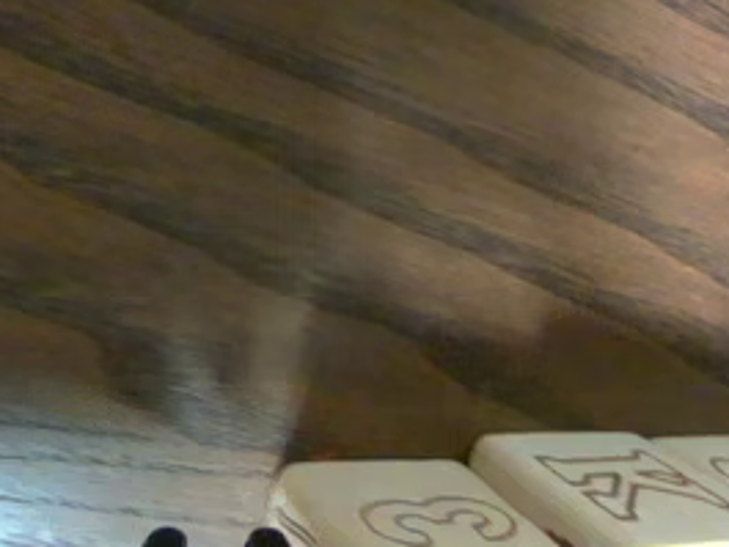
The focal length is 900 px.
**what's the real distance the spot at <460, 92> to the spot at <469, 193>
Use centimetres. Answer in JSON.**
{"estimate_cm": 1.3}

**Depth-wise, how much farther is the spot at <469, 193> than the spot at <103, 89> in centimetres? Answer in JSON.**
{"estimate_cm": 2.5}

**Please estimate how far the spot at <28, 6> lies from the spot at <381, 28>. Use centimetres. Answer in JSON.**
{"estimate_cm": 4.2}

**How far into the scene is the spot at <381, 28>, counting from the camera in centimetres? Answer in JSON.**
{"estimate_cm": 10.9}

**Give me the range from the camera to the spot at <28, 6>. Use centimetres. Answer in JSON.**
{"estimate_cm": 9.0}

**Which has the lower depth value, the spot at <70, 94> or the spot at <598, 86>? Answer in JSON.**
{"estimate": "spot at <70, 94>"}

